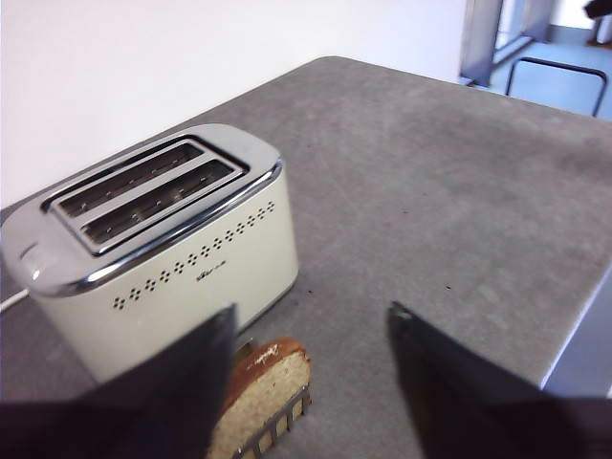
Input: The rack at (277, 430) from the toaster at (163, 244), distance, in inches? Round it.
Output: Best guess: 8 in.
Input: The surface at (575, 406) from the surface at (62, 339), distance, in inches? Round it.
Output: Best guess: 22 in.
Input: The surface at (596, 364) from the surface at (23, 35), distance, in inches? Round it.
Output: Best guess: 34 in.
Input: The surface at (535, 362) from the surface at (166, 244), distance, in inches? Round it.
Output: Best guess: 15 in.
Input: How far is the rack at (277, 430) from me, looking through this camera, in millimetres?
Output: The depth is 392 mm.
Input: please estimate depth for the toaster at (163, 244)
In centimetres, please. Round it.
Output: I'd say 35 cm.
